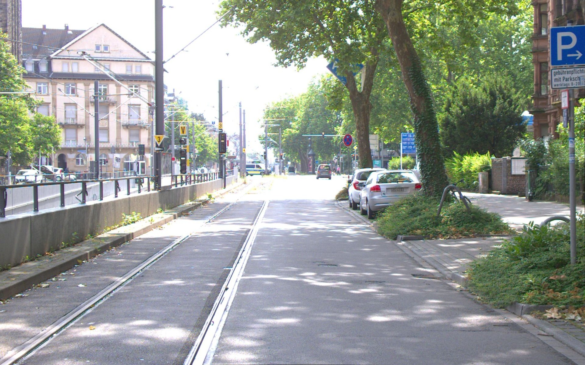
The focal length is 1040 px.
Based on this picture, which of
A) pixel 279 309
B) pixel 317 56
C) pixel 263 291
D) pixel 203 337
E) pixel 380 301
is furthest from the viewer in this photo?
pixel 317 56

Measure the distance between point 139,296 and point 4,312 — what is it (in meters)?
1.79

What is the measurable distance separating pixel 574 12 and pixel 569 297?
4485cm

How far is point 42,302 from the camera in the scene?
38.5ft

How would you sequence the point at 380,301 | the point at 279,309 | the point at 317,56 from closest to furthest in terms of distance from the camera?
the point at 279,309, the point at 380,301, the point at 317,56

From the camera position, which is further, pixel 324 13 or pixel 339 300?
pixel 324 13

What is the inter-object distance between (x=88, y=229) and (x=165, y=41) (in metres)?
15.0

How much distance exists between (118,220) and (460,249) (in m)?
7.56

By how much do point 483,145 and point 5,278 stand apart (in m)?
47.5

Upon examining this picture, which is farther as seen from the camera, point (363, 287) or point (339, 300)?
point (363, 287)

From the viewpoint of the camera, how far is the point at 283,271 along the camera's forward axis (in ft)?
50.6

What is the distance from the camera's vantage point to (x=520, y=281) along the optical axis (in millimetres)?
11433

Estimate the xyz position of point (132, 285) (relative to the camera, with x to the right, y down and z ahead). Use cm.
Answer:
(-205, 139, 1363)

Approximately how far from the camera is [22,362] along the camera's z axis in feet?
26.9

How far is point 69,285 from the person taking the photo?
44.0 feet

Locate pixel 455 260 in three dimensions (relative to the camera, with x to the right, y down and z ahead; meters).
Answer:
(2.76, 1.36, 17.49)

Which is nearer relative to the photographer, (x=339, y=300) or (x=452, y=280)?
(x=339, y=300)

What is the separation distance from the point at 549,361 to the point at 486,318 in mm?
2421

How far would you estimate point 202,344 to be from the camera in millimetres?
8944

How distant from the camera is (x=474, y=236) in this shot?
21423mm

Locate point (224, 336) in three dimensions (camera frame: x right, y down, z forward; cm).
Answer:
(-60, 142, 946)

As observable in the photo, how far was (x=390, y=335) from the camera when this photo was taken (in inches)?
383

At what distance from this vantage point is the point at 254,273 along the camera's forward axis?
1486 cm
